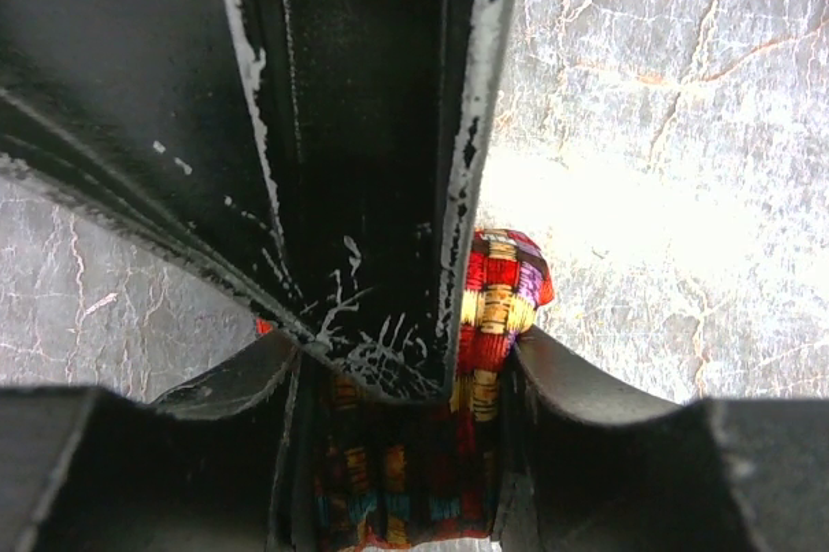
1. Determine how far the end effector tips are from the fabric at (x=407, y=475). Use cm.
5.7 centimetres.
